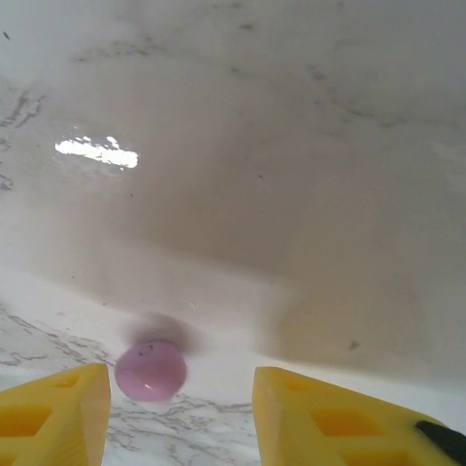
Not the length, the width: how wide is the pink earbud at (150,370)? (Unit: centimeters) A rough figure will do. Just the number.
2
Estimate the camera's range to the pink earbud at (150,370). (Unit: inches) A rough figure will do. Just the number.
4
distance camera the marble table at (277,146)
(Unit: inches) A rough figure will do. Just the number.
3
